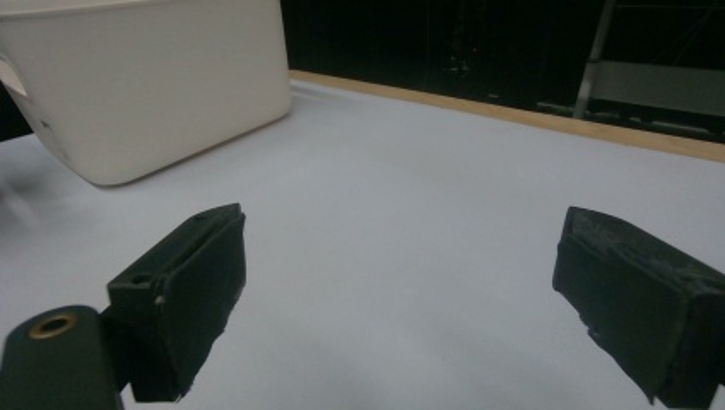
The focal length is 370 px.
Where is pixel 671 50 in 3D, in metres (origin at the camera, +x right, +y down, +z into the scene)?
(1.178, -0.588, 1.406)

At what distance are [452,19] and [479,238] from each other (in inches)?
76.25

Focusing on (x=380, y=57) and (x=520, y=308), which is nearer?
(x=520, y=308)

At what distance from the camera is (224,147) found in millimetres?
404

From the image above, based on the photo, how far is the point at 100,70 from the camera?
0.291 m

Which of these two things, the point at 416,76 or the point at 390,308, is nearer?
the point at 390,308

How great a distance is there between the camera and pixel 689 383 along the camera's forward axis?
60 mm

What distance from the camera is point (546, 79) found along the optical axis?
5.285 ft

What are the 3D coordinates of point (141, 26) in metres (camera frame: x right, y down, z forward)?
(-0.179, -0.145, 0.299)

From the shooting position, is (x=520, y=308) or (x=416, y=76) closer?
(x=520, y=308)

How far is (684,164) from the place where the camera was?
326 mm

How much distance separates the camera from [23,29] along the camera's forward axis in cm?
25.5

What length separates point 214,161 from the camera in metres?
0.380

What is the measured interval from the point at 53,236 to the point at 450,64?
71.30 inches

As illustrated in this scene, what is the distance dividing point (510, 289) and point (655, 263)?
16.8 cm

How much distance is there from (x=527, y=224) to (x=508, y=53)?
69.75 inches

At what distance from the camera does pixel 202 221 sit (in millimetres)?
83

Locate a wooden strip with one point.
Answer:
(515, 115)
